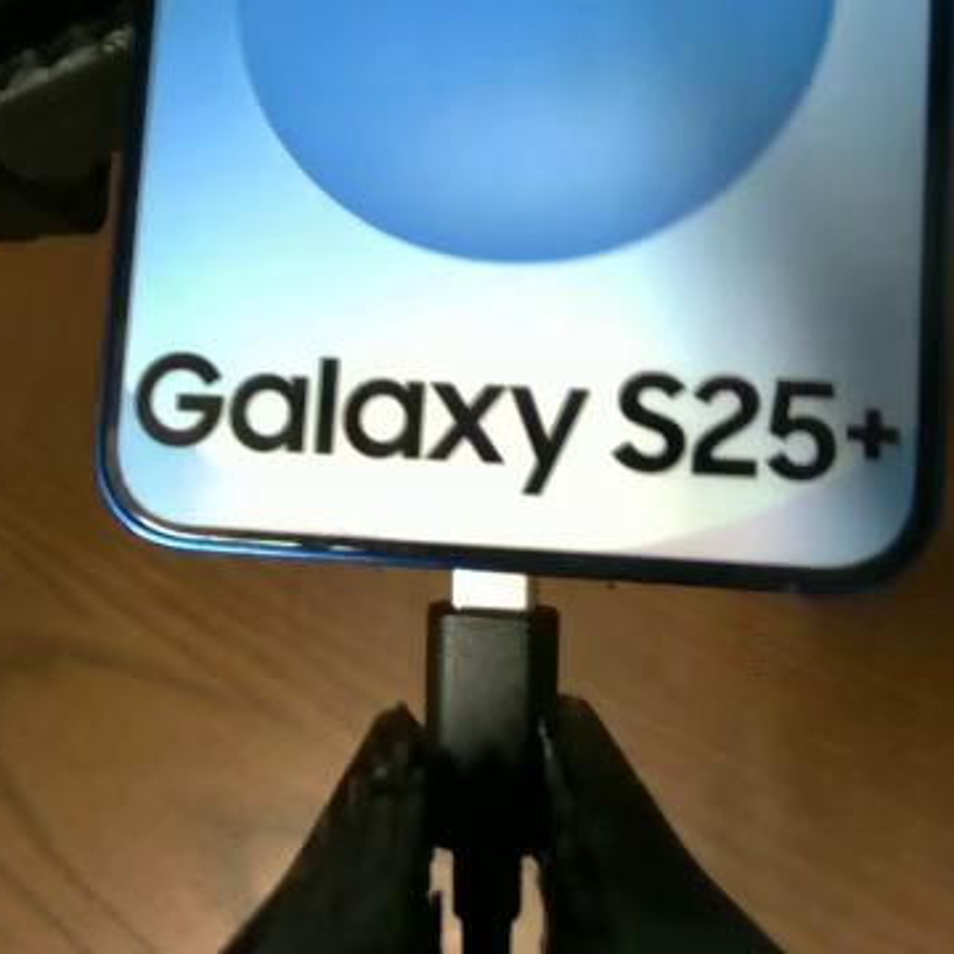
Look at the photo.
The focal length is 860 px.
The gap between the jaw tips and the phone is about fifty-six millimetres.
